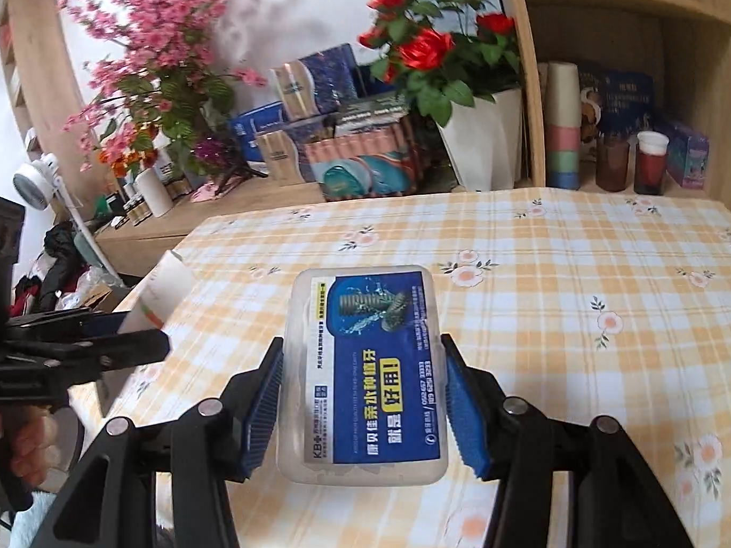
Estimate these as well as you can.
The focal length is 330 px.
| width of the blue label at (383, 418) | 3.1 centimeters. |
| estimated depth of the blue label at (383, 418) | 9.1 centimeters. |
